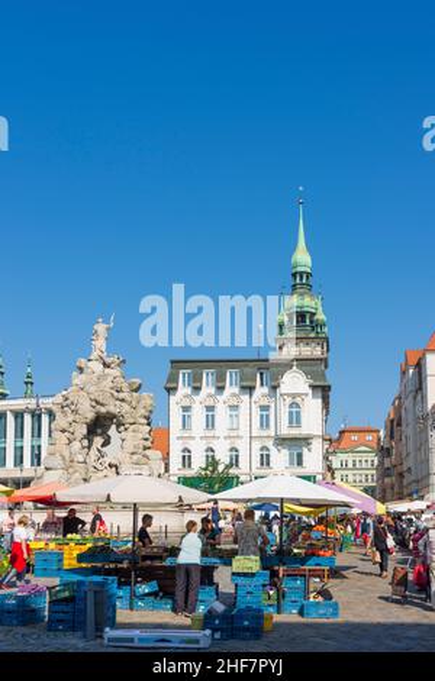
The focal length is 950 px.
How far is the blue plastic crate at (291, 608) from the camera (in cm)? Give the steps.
Edges: (281, 607), (301, 607)
Physical size ~ 32.4 cm
Size in pixels = 301 - 281 = 20 px
Distance from the camera = focal length * physical size / size in pixels = 950 * 32.4 / 20 = 1539.0 cm
